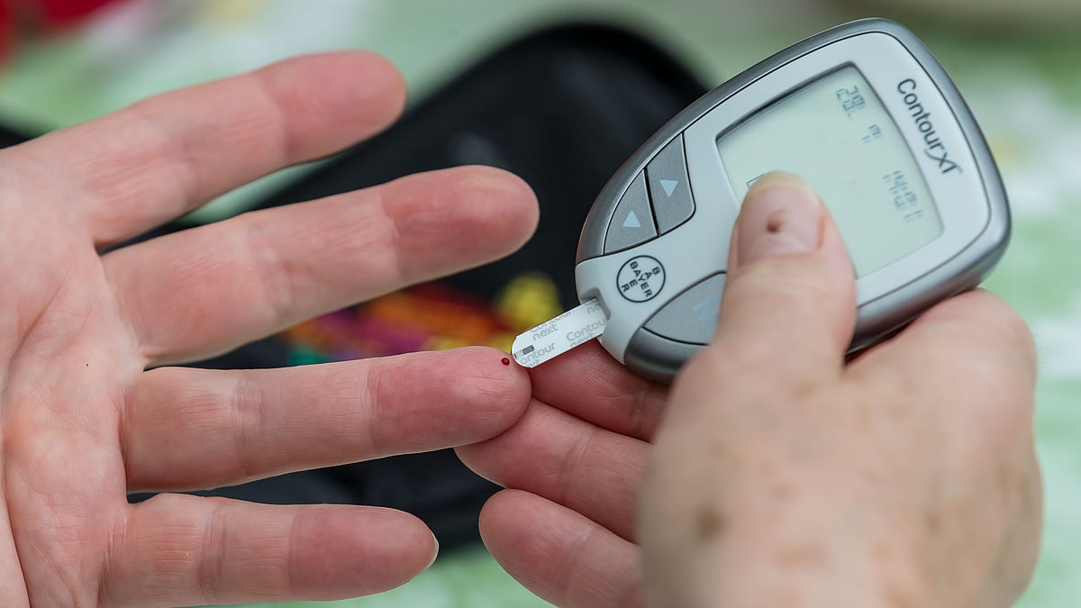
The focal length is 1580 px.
(1) What would you say the width of the silver plastic casing is? Use inches.
Solution: 1.9 in
(2) How long is the silver plastic casing from one end to the other? Use inches.
Solution: 2.8 in
(3) From the camera, how far is the silver plastic casing? Use inches.
Solution: 10.3 in
